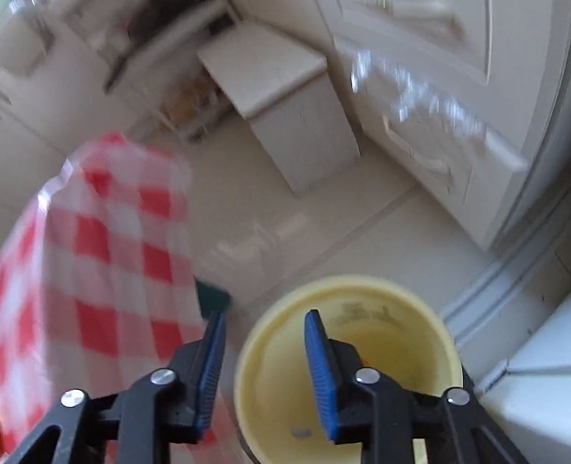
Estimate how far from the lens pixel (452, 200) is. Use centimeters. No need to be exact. 40
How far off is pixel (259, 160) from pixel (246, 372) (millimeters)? 570
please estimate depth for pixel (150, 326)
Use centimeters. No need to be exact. 32
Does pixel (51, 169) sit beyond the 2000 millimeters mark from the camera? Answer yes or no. no
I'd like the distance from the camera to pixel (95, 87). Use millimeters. 770
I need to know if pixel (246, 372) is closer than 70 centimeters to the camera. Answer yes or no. yes
